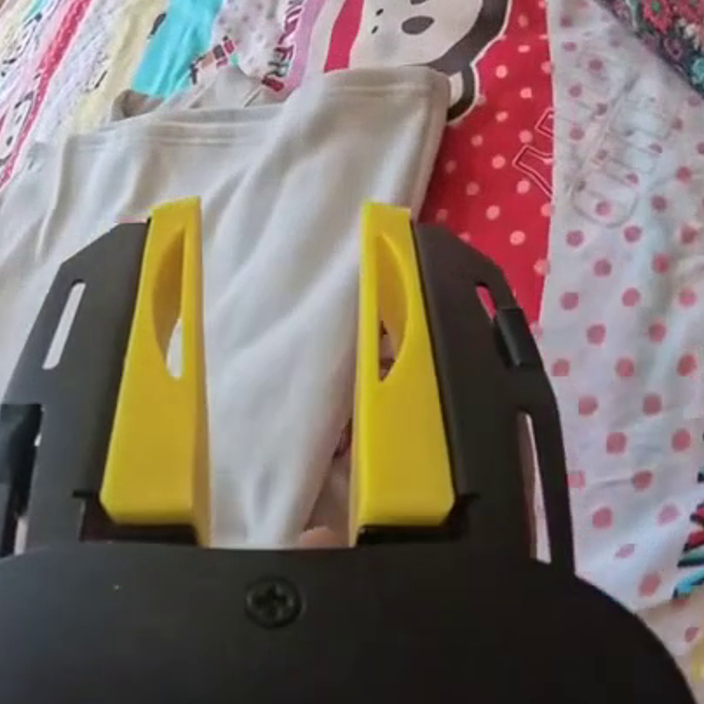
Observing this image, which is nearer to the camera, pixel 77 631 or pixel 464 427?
pixel 77 631

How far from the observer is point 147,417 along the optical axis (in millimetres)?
72

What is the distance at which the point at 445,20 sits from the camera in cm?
27.4

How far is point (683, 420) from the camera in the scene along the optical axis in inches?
7.20

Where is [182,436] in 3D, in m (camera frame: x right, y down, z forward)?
(-0.025, 0.013, 0.071)

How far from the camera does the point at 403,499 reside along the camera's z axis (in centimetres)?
7.0

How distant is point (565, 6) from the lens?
24.7cm

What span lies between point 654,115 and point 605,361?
5.25 inches

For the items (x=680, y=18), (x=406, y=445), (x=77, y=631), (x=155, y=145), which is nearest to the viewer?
(x=77, y=631)

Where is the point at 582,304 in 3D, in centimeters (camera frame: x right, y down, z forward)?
(10.4, -1.7, 21.1)

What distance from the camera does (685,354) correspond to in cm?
18.9

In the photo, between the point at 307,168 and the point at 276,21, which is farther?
the point at 276,21

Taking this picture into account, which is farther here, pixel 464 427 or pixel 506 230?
pixel 506 230

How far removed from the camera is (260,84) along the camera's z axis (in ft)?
1.083

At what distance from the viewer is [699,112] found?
0.206 m

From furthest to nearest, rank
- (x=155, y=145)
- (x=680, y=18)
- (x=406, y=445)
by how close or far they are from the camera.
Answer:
(x=155, y=145) → (x=680, y=18) → (x=406, y=445)

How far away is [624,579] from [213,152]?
345 millimetres

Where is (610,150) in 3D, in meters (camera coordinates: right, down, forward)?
(0.137, -0.095, 0.222)

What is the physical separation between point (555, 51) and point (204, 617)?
312 mm

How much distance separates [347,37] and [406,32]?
0.060 meters

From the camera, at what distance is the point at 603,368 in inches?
7.90

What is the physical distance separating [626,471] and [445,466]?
155mm

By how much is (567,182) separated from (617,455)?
0.132 m
